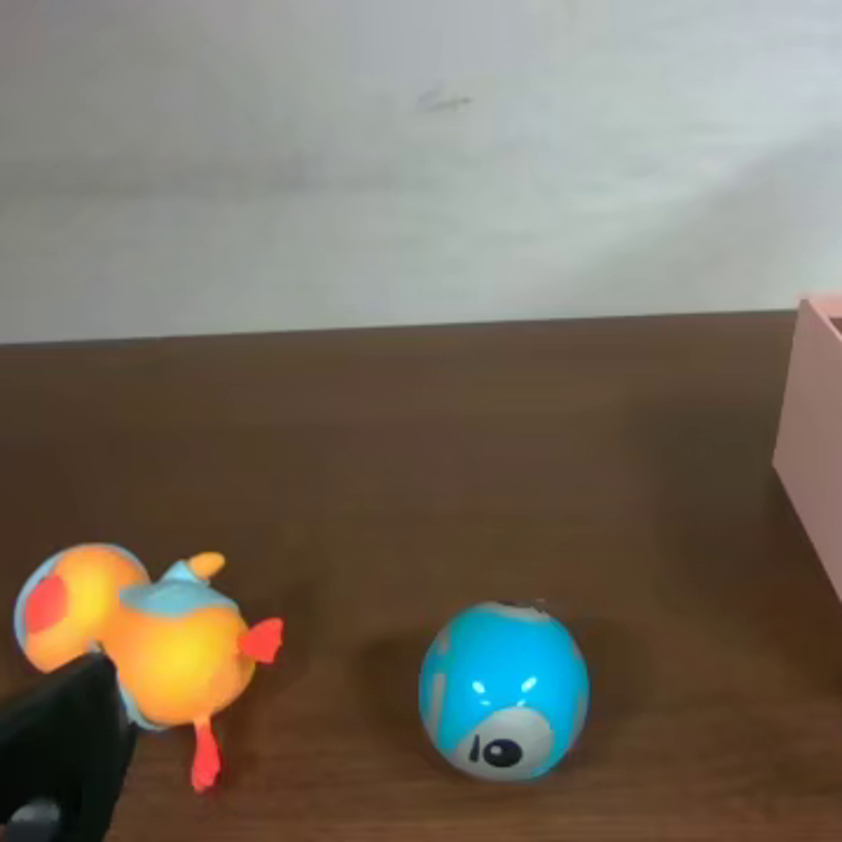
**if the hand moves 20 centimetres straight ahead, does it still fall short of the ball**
no

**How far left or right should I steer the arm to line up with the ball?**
Best guess: 0.3 centimetres right.

